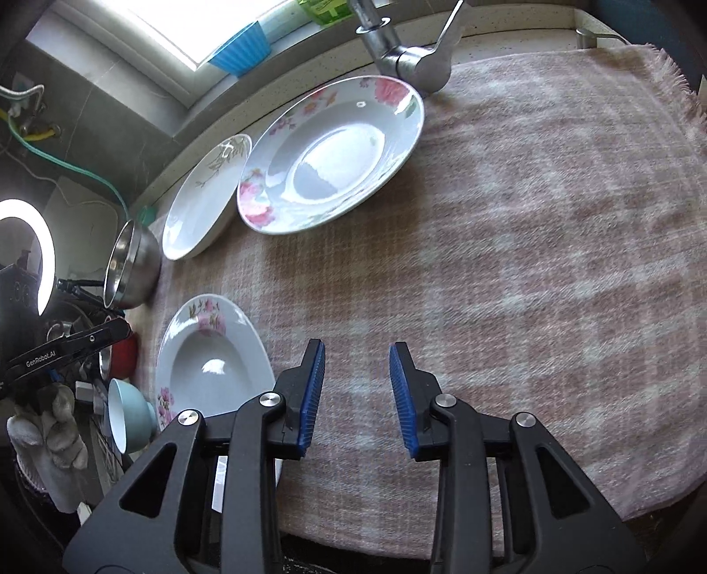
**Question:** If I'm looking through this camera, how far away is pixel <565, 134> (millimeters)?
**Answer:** 140 millimeters or so.

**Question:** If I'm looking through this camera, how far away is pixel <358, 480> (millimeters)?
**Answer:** 145 millimeters or so.

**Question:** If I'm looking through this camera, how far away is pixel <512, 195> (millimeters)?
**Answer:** 152 millimeters or so.

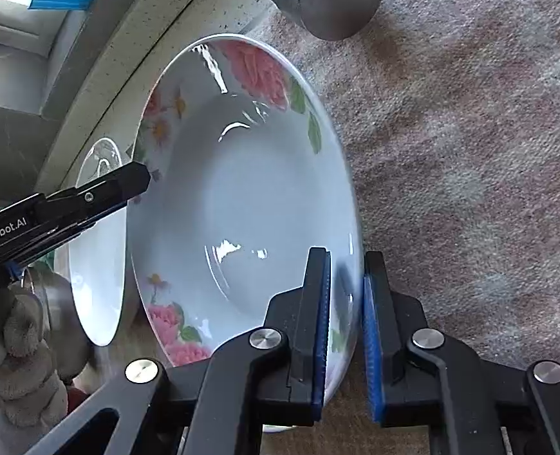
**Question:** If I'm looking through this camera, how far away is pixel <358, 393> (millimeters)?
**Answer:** 162 millimeters or so.

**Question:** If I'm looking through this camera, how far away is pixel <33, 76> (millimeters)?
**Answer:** 484 millimeters or so.

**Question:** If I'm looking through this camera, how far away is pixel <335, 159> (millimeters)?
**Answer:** 117 millimeters or so.

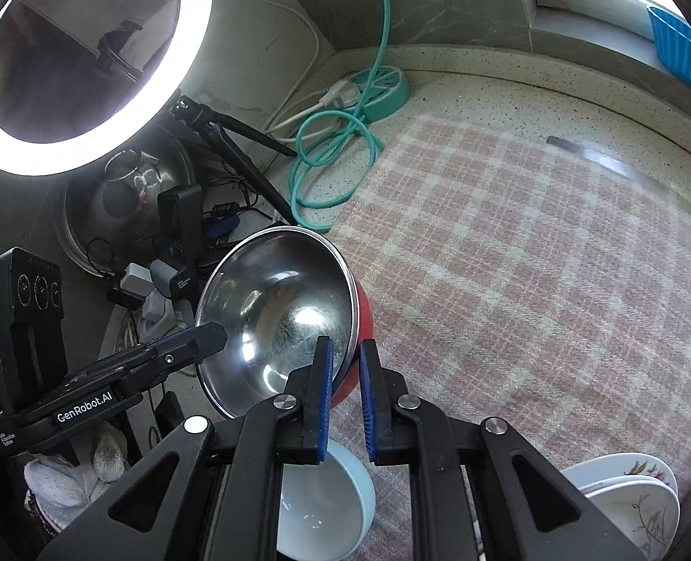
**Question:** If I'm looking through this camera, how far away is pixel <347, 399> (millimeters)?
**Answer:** 218 millimeters or so.

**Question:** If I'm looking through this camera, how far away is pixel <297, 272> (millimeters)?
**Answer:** 177 millimeters or so.

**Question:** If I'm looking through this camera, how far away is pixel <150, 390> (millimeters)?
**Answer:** 401 millimeters or so.

